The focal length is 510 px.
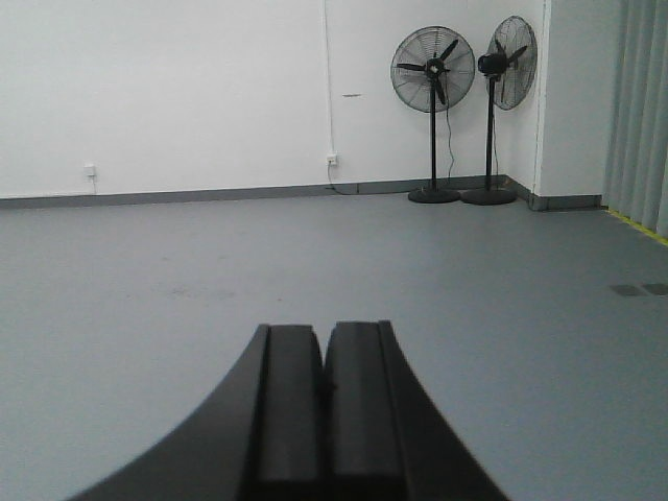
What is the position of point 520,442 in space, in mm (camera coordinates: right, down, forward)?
(521, 559, 1370)

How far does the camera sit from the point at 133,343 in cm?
204.0

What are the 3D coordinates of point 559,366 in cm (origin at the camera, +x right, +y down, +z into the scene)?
(77.2, 44.5, 169.0)

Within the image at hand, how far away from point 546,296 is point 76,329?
78.23 inches

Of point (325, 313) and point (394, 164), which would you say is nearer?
point (325, 313)

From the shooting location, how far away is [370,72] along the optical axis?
3902 millimetres

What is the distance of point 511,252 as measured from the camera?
2.698m

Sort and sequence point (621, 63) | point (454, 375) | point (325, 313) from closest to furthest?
point (454, 375) < point (325, 313) < point (621, 63)

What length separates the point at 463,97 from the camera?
3.864 metres

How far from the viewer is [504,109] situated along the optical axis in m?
3.649

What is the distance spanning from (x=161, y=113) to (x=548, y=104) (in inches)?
111.88

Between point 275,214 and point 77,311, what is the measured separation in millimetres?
1648

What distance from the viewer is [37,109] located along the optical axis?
4.222 meters

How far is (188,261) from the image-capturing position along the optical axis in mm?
2924

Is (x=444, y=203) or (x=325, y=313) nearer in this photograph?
(x=325, y=313)

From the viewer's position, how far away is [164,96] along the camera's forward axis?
4.093 m

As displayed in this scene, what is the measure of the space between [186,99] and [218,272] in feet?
6.364
